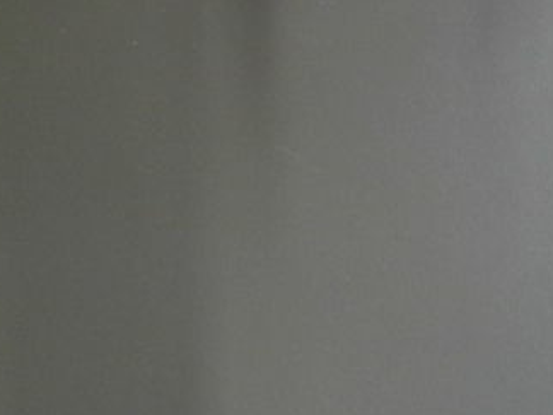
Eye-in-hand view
(1) How far apart are pixel (256, 156) and pixel (33, 53) in real space, point to point?
Solution: 113 mm
(2) how far away is pixel (33, 53) from the camera in this shot
Solution: 372 mm
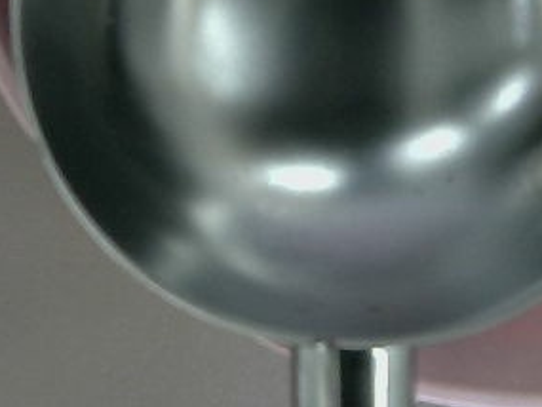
(3) How far apart are pixel (451, 42) and pixel (303, 396) in real space, point to point?
Solution: 55 mm
(4) how far away is pixel (212, 141) from the camera in this shot
Solution: 132 mm
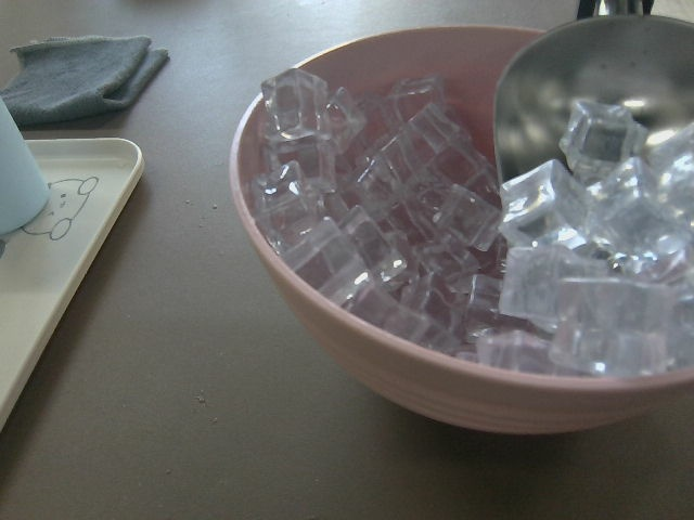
(5) How far apart are pixel (171, 98) and pixel (90, 280) in real space, point to point?
Solution: 191 mm
(6) how far away is pixel (359, 473) from the camera in this shot
Solution: 211 mm
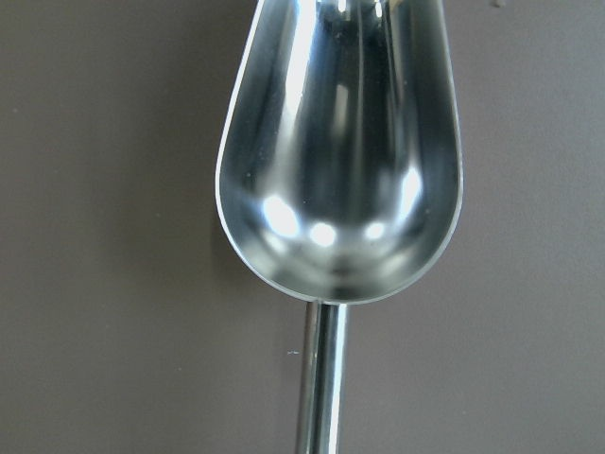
(7) How far apart are pixel (390, 212) and pixel (50, 241) in real space, point to point?
Solution: 174 mm
(8) how far away is pixel (390, 212) from the camera in this shot
Solution: 193 mm
